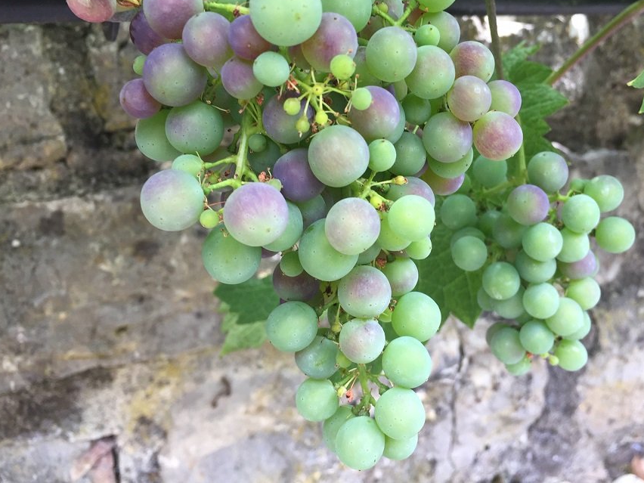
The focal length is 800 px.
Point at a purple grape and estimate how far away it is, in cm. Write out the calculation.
Pixel: (172, 75)
Edge pixels: (154, 48), (192, 101)
Apparent size = √((192 - 154)² + (101 - 48)²) = 65 px
Real size ≈ 1.5 cm
Depth = focal length × real size / apparent size = 800 × 1.5 / 65 = 18.5 cm
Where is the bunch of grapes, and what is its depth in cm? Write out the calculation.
Pixel: (535, 254)
Edge pixels: (519, 97), (551, 363)
Apparent size = √((551 - 519)² + (363 - 97)²) = 268 px
Real size ≈ 8.8 cm
Depth = focal length × real size / apparent size = 800 × 8.8 / 268 = 26.3 cm
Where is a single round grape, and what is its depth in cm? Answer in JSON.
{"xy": [286, 7], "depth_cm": 16.3}
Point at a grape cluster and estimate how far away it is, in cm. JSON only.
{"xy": [320, 162], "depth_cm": 17.6}
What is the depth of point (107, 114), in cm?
34.2
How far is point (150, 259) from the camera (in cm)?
35.1
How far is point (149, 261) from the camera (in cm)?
35.1
